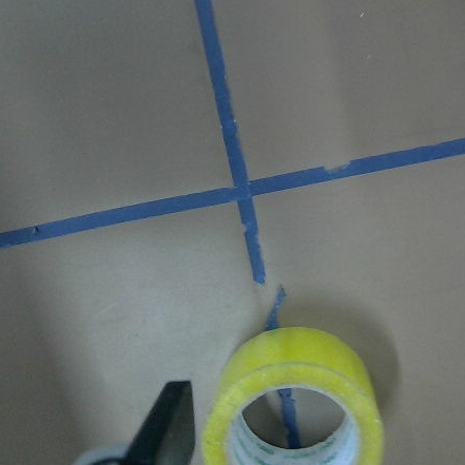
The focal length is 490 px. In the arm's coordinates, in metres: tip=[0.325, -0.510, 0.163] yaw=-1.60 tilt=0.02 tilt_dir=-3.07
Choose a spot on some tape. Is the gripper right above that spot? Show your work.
Tape: pixel (306, 359)
Where the gripper would land: (322, 269)
Offset right in the image ≈ -0.011 m
Offset up in the image ≈ -0.045 m
Image right, in the arm's axes = (cos(yaw), sin(yaw)) = (cos(-1.60), sin(-1.60)) = (-0.029, -1.000)
Image up, in the arm's axes = (-sin(yaw), cos(yaw)) = (1.000, -0.029)
Move = offset right · image right + offset up · image up = -0.011 · (-0.029, -1.000) + (-0.045) · (1.000, -0.029) = (-0.045, 0.012) m
Target = tip + move = (0.325, -0.510) + (-0.045, 0.012) = (0.280, -0.498) m
Distance to move = √((-0.045)² + 0.012²) = 0.047 m
Lined up (within 0.02 m)? 0.047 ≥ 0.02, so no
